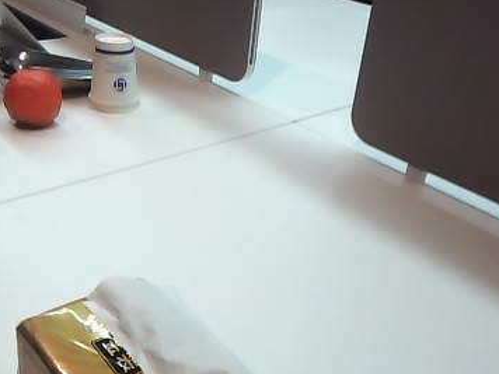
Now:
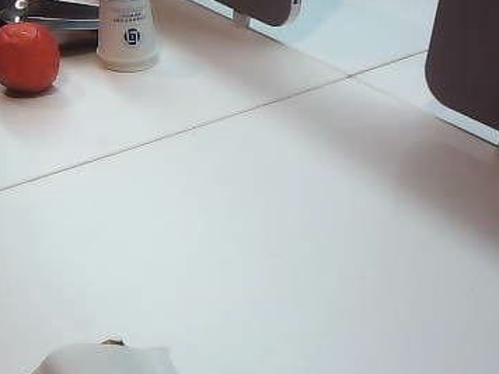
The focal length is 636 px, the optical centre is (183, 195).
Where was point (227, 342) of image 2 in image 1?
[210, 298]
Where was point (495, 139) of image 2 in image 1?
[403, 169]
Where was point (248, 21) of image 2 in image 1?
[211, 77]
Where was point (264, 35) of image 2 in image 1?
[223, 88]
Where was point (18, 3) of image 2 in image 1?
[22, 55]
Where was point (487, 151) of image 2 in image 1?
[397, 178]
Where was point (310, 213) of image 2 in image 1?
[266, 217]
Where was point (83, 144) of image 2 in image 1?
[85, 166]
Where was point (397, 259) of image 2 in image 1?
[331, 248]
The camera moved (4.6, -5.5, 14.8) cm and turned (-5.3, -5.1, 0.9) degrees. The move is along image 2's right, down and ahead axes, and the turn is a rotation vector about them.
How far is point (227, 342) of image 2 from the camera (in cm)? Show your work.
In image 1: (210, 298)
Lens distortion: small
Without the rotation = (210, 298) rotated by (5.3, 5.1, -0.9) degrees = (268, 238)
Shift in y = 238 - 342 = -104 px
Pixels from centre = 238 - 195 = 43 px
Depth = (focal length * move down - pixels from centre * move ahead) / shift = (636 * (-5.5) - 43 * 14.8) / (-104) = (-3498 - 636.4) / (-104) = -4134.4 / (-104) = 39.8 cm
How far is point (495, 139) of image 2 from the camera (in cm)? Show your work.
In image 1: (403, 169)
Lens distortion: small
Without the rotation = (403, 169) rotated by (5.3, 5.1, -0.9) degrees = (470, 104)
Shift in y = 104 - 139 = -35 px
Pixels from centre = 104 - 195 = -91 px
Depth = (focal length * move down - pixels from centre * move ahead) / shift = (636 * (-5.5) - (-91) * 14.8) / (-35) = (-3498 - (-1346.8)) / (-35) = -2151.2 / (-35) = 61.5 cm
